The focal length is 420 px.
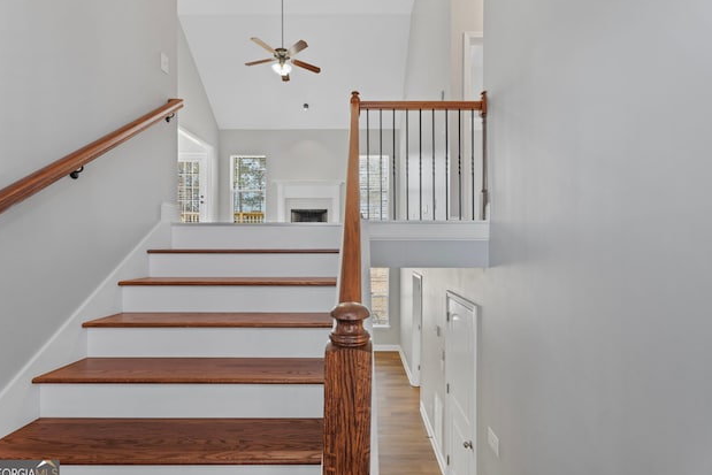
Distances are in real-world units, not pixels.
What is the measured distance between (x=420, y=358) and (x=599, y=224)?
5.40 metres

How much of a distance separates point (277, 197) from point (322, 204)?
3.16 feet

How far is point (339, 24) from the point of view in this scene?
720cm

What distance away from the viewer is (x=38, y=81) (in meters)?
1.72

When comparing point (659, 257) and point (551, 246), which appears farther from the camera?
point (551, 246)

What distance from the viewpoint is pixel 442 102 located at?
3134 mm

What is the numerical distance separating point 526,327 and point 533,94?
129 cm

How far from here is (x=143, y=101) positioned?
8.44 feet

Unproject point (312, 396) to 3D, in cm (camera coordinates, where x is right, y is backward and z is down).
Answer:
(-17, -166, 63)

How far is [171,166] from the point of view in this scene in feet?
9.88

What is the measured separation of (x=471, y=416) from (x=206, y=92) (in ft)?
24.3

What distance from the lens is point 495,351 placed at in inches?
115

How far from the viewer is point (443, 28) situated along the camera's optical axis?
455cm

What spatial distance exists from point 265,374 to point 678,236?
5.00 ft

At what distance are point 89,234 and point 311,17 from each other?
6316 millimetres

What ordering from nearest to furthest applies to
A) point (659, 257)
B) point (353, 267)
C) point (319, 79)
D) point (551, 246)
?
point (353, 267) → point (659, 257) → point (551, 246) → point (319, 79)

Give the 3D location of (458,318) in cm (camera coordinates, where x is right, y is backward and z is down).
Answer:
(97, -396, 76)

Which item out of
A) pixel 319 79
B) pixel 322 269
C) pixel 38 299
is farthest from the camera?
pixel 319 79

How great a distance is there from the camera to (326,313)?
221 centimetres

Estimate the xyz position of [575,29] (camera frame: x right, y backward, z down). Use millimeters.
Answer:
(956, -1828, -905)

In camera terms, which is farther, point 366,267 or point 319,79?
point 319,79

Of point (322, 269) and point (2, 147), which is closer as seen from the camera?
point (2, 147)

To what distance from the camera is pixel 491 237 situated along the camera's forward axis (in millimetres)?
2994
